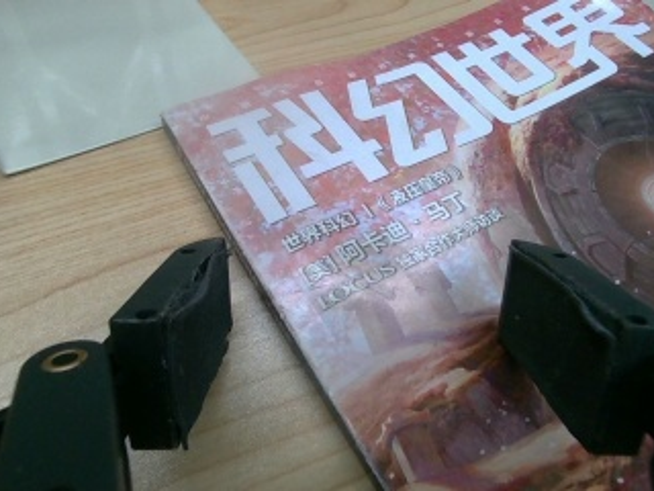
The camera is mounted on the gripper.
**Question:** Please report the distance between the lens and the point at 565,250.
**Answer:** 12.0 cm.

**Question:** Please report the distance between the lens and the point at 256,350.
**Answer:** 10.3 cm.

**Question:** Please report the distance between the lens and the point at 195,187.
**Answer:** 12.7 cm.

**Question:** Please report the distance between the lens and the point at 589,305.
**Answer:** 7.0 cm.

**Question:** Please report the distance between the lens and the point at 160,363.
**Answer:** 6.4 cm.

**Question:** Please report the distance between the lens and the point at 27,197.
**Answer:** 11.9 cm.

